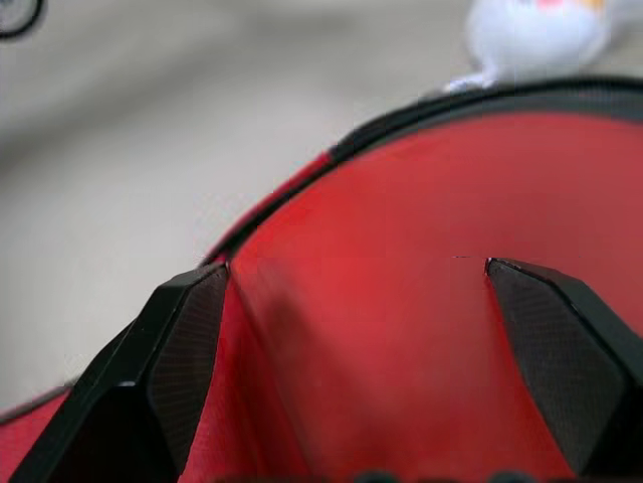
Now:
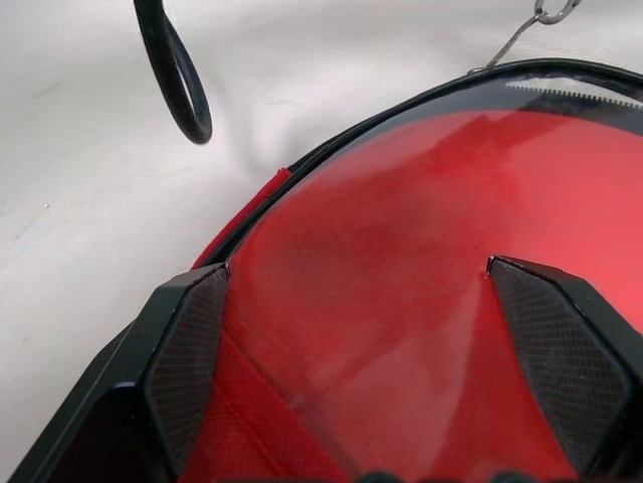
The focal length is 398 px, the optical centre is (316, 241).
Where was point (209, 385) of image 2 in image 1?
on the gripper
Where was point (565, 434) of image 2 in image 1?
on the gripper
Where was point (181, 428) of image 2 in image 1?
on the gripper
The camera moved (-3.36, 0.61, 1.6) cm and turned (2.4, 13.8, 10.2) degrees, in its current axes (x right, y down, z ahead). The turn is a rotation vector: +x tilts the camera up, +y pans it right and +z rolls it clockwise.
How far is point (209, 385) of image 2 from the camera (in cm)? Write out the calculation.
Match in image 1: it moves with the camera, so can't triangulate
Depth ≈ 8.2 cm
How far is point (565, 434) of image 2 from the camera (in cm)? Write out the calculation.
Match in image 1: it moves with the camera, so can't triangulate
Depth ≈ 7.1 cm
